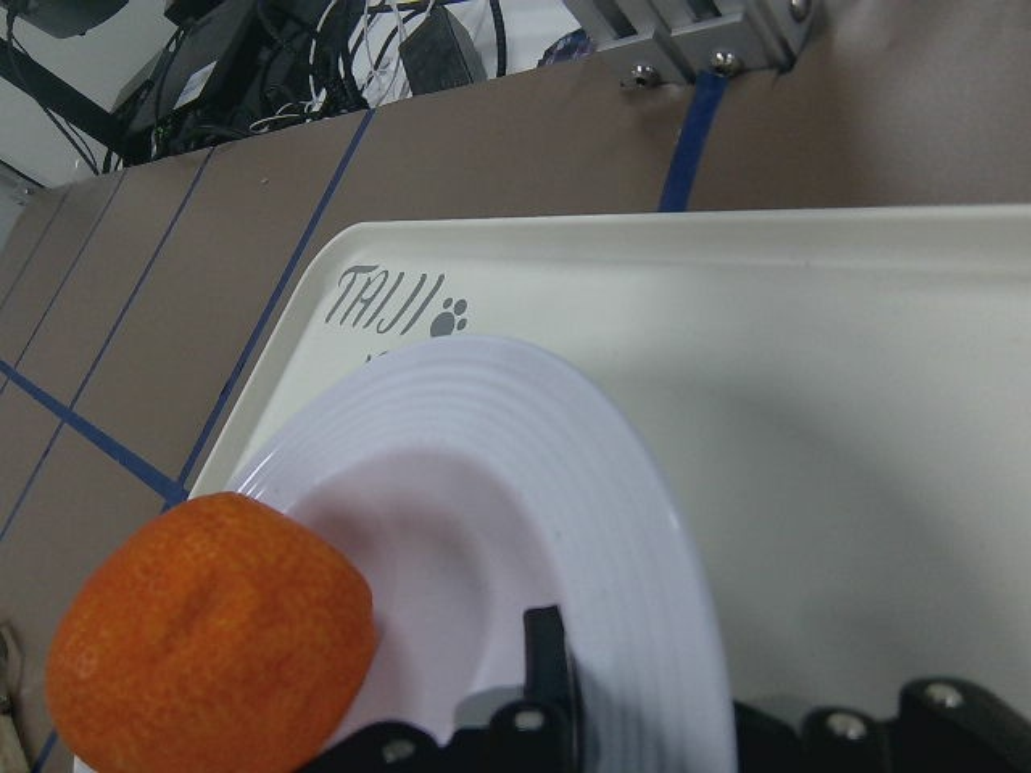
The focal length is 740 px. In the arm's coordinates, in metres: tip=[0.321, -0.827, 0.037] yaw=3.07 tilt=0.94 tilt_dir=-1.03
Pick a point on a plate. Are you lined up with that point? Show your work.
Plate: at (477, 479)
Spot straight below the gripper: (636, 684)
Error right in the image ≈ 0.004 m
Error up in the image ≈ 0.027 m
Image right, in the arm's axes = (cos(yaw), sin(yaw)) = (cos(3.07), sin(3.07)) = (-0.997, 0.072)
Image up, in the arm's axes = (-sin(yaw), cos(yaw)) = (-0.072, -0.997)
Move = error right · image right + error up · image up = 0.004 · (-0.997, 0.072) + 0.027 · (-0.072, -0.997) = (-0.006, -0.027) m
Goal = tip + move = (0.321, -0.827) + (-0.006, -0.027) = (0.315, -0.854) m
Length of the move = √((-0.006)² + (-0.027)²) = 0.028 m
Lined up (within 0.02 m)? 0.028 ≥ 0.02, so no
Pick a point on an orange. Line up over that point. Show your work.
Orange: at (213, 651)
Spot straight below the gripper: (636, 684)
Error right in the image ≈ -0.047 m
Error up in the image ≈ -0.001 m
Image right, in the arm's axes = (cos(yaw), sin(yaw)) = (cos(3.07), sin(3.07)) = (-0.997, 0.072)
Image up, in the arm's axes = (-sin(yaw), cos(yaw)) = (-0.072, -0.997)
Move = error right · image right + error up · image up = -0.047 · (-0.997, 0.072) + (-0.001) · (-0.072, -0.997) = (0.047, -0.002) m
Goal = tip + move = (0.321, -0.827) + (0.047, -0.002) = (0.368, -0.829) m
Length of the move = √(0.047² + (-0.002)²) = 0.047 m
Lined up before the move (within 0.02 m)? 0.047 ≥ 0.02, so no
